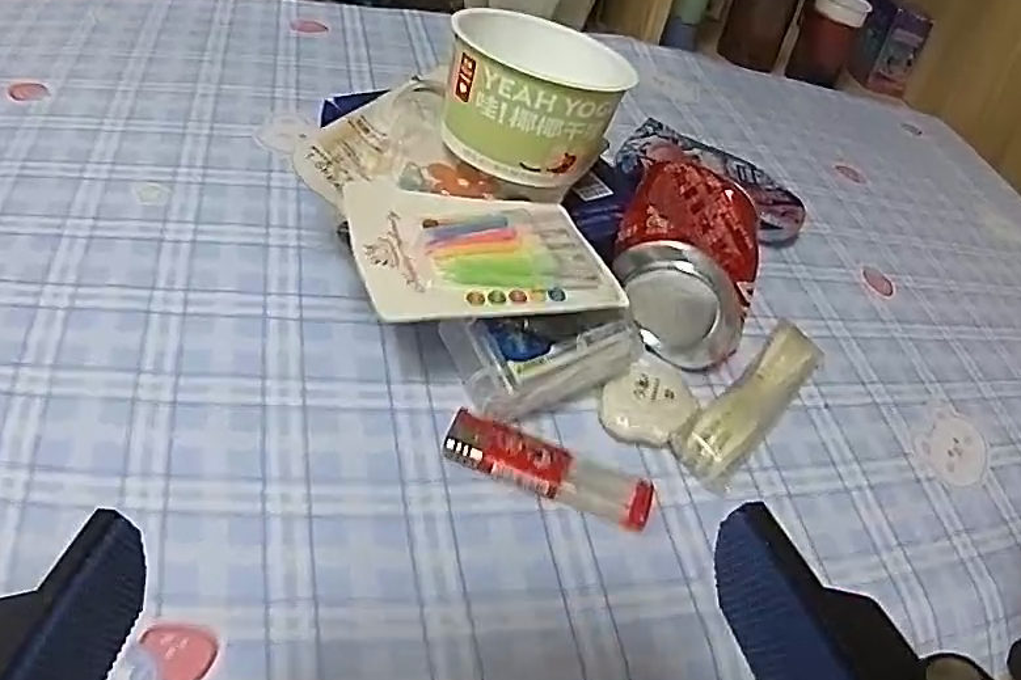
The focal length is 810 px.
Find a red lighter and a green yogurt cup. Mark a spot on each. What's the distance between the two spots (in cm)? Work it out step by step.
Red lighter: at (543, 471), depth: about 30.0 cm
Green yogurt cup: at (530, 97), depth: about 32.1 cm
Offset across the image: about 14.7 cm
Depth offset = 32.1 - 30.0 = 2.1 cm
Total distance = sqrt(offset across the image^2 + depth offset^2) = sqrt(14.7^2 + 2.1^2) = 14.8 cm
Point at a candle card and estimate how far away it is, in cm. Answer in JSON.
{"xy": [476, 261], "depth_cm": 31.0}
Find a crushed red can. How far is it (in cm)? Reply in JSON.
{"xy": [686, 261], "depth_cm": 34.0}
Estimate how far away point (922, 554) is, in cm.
30.5
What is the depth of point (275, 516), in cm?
27.5
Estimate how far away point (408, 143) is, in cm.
38.7
